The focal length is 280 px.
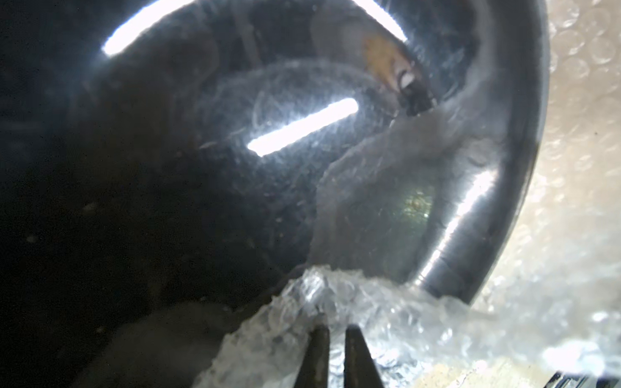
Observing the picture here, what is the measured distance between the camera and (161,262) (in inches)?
3.13

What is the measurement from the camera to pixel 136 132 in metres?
0.07

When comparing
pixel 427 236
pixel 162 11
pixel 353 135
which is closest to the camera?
pixel 162 11

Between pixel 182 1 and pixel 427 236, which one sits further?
pixel 427 236

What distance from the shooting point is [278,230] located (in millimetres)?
89

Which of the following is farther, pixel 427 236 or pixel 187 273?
pixel 427 236

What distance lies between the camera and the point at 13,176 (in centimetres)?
6.4

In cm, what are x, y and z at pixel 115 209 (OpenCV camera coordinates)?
(-4.6, 0.3, 7.3)

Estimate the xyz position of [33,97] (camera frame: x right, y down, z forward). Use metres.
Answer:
(-0.055, -0.018, 0.061)

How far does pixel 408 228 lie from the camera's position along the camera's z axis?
10.6cm

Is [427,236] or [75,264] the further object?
[427,236]

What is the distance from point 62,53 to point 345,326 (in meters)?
0.10

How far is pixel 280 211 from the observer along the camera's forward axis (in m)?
0.09

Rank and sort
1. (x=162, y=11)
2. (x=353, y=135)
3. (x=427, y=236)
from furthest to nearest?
(x=427, y=236) > (x=353, y=135) > (x=162, y=11)

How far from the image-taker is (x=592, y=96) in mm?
116

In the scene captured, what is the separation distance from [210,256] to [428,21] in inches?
3.61

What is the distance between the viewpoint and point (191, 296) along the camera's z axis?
85 mm

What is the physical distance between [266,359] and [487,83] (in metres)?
0.12

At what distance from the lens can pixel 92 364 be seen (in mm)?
78

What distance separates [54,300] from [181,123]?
0.05 meters

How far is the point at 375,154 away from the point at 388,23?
0.04 metres

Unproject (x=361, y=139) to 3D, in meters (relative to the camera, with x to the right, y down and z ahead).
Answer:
(0.017, -0.016, 0.090)

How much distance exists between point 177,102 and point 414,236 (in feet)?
0.29
